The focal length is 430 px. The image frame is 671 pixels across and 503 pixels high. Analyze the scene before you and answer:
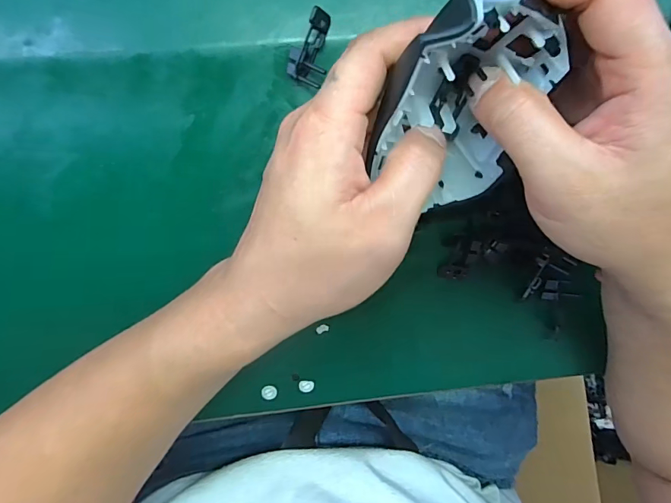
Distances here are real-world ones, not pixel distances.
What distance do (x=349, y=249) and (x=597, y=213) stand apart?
0.332 ft

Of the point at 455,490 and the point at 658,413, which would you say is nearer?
the point at 658,413

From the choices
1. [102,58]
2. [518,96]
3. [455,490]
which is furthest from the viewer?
[455,490]

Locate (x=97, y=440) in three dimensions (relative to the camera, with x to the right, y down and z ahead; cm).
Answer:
(-11.4, 9.0, 23.3)

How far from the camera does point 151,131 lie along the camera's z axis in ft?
0.894

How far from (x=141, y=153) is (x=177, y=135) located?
2.5 cm

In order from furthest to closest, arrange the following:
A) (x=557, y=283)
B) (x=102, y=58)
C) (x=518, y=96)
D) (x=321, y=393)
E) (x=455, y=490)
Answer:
(x=455, y=490) → (x=321, y=393) → (x=557, y=283) → (x=102, y=58) → (x=518, y=96)

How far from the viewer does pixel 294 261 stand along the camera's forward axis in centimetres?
18.2

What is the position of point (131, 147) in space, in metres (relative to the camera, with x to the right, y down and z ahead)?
(-0.126, -0.067, 0.276)

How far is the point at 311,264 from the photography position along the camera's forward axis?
180 mm

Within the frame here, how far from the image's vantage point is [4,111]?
270 millimetres

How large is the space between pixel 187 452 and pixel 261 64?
1.163 ft

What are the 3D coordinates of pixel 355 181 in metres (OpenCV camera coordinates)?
(0.009, -0.031, 0.181)

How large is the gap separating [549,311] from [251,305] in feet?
0.719

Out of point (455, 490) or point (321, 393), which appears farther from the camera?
point (455, 490)

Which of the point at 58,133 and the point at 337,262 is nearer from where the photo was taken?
the point at 337,262

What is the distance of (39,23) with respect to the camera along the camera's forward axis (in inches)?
9.99

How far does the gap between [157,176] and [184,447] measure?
0.275m

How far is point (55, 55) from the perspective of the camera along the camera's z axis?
0.849ft

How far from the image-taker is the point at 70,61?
0.260 metres

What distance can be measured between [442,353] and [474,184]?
156 mm

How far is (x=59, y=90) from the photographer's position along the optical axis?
26.8 centimetres

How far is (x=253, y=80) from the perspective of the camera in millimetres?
263
